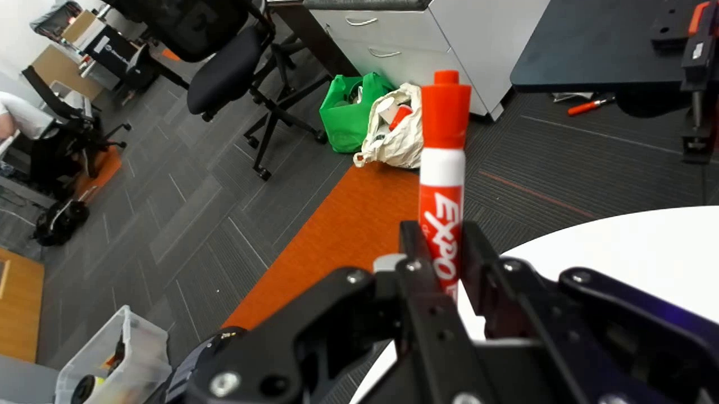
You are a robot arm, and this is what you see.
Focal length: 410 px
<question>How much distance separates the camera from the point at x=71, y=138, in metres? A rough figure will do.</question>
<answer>Close to 3.61 m.</answer>
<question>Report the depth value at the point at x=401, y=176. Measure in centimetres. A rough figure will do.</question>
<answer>I'd say 153 cm.</answer>
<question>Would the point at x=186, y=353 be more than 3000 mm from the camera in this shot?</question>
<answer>no</answer>
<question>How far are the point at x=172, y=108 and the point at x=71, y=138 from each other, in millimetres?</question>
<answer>It's about 932 mm.</answer>
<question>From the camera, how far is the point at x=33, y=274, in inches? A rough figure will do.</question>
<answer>About 126 in.</answer>
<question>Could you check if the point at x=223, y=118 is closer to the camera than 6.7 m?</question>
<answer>yes</answer>
